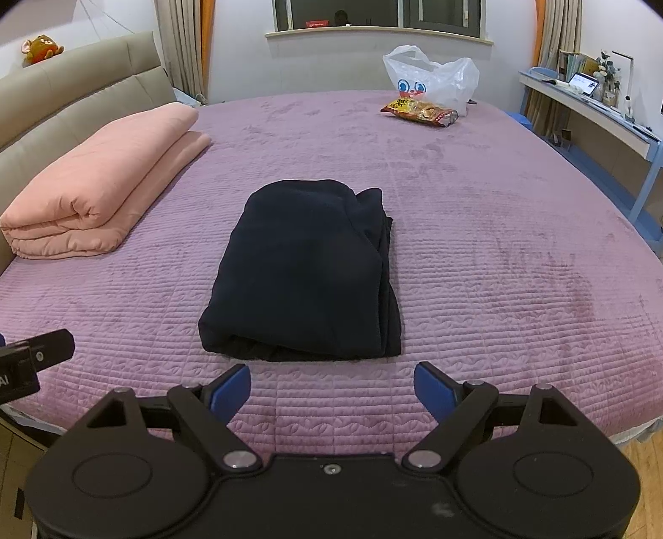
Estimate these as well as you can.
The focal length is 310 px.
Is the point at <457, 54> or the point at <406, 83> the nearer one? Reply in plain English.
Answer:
The nearer one is the point at <406, 83>.
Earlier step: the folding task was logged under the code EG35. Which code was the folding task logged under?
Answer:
The folding task was logged under the code EG35.
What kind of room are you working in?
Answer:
I'm in a bedroom.
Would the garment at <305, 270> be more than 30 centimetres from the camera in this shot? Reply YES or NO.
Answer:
YES
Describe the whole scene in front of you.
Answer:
A folded black cloth item lies in the middle of a bed with a quilted pinkish-purple cover. Folded peach bedding sits by the beige headboard on the left, and a white plastic bag and a snack packet are near the far edge. Behind the bed are a window with curtains and a blue and white desk on the right.
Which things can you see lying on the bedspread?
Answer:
Folded black cloth, folded peach bedding, plastic bag, snack packet
